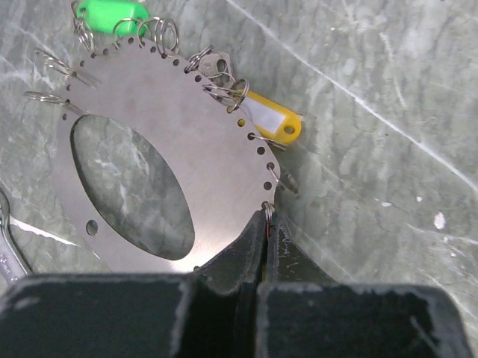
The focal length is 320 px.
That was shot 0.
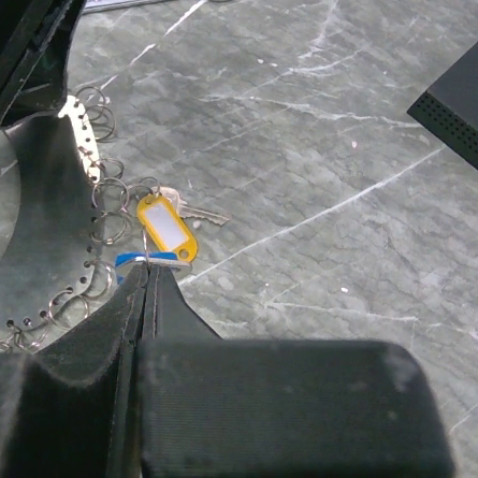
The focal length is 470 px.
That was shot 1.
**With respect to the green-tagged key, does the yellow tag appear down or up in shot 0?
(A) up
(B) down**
B

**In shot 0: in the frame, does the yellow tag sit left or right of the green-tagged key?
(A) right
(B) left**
A

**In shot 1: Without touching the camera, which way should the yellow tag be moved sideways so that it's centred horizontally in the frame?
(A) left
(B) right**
B

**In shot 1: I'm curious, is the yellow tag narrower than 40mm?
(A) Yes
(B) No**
A

